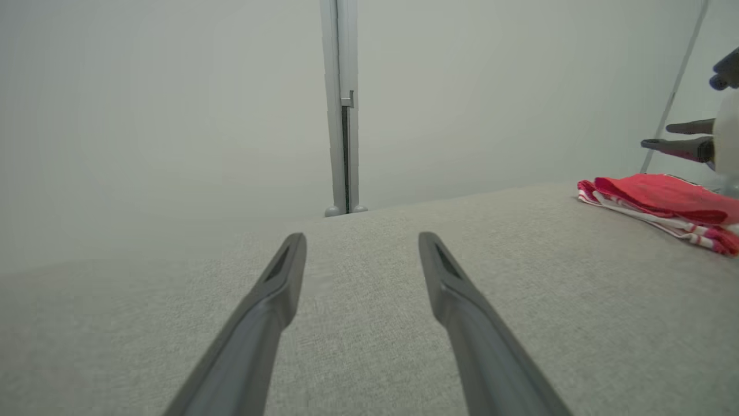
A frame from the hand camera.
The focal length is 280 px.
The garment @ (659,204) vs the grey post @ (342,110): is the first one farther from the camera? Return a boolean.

false

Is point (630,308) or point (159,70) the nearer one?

point (630,308)

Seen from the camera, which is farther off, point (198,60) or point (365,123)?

point (365,123)

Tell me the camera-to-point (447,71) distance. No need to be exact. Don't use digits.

sixty-three centimetres

